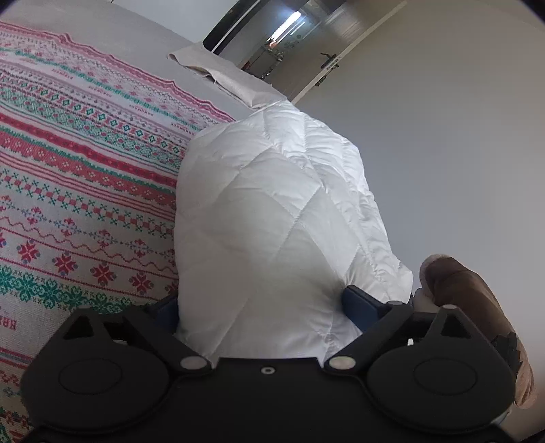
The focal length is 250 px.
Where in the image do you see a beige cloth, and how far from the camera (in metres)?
[221,75], 0.616 metres

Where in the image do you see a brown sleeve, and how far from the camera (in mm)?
(477, 300), 350 mm

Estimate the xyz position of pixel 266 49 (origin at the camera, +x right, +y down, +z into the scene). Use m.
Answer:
(0.015, -3.018, 3.461)

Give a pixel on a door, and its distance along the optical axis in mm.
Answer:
[327, 61], 1720 mm

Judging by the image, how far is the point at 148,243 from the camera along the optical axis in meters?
0.172

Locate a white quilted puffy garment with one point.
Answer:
[273,204]

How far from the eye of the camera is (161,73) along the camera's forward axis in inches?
16.79

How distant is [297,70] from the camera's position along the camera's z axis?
2.013 metres

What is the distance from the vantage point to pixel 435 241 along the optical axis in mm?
1075

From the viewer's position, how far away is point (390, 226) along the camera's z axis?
4.181 ft

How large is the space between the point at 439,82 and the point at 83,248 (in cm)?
178.8

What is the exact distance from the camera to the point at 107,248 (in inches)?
5.62

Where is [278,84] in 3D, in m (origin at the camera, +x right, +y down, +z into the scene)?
(0.120, -1.432, 2.201)

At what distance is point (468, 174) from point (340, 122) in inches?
38.14

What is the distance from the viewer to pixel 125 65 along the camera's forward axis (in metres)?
0.342

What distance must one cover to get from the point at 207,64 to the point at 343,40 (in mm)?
1662

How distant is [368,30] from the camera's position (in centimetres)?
147.1

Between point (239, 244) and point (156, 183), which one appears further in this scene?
point (156, 183)

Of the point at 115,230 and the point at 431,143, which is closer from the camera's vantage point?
the point at 115,230

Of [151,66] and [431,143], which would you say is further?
[431,143]

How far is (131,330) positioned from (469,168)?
1454 millimetres
